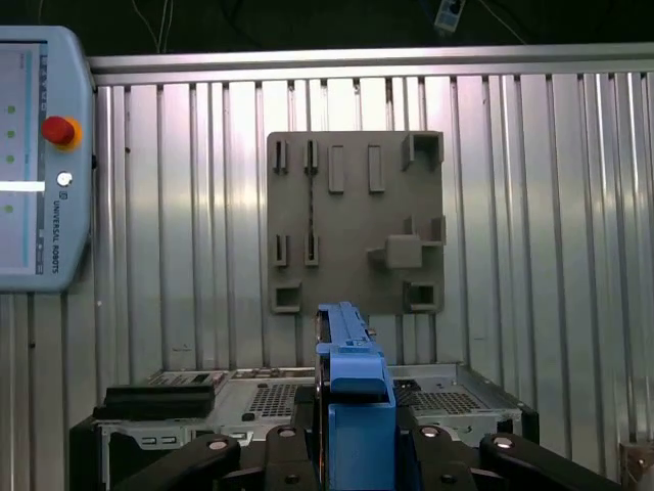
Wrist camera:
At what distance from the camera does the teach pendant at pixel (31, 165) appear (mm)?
Close to 450 millimeters.

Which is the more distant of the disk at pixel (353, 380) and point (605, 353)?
The more distant is point (605, 353).

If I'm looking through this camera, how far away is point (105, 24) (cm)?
That's 135.0 centimeters.

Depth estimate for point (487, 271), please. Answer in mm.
I'd say 490 millimeters.

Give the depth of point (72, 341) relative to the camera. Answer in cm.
48.0 centimeters from the camera.

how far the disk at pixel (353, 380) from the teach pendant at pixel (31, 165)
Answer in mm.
approx 486 millimeters

